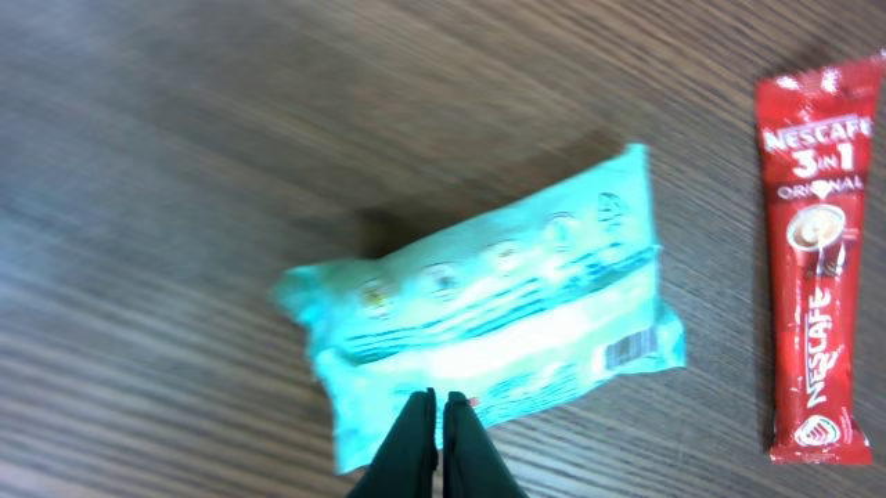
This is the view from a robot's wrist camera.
quick one: wrist camera frame, up or down for the fingers to point at the packet at (x=817, y=104) Answer: up
How far must I translate sideways so my jaws align with the packet at (x=817, y=104), in inches? Answer: right 4.9
distance camera the packet at (x=817, y=104)
[inches] Leave out the unit. Answer: 5.8
Teleop check — nudging the hand 0.9 inches forward, would it still be short of the barcode at (x=634, y=346)? Answer yes or no. Answer: yes
Horizontal alignment with the barcode at (x=634, y=346) requires moving which way, left or right? Answer: right
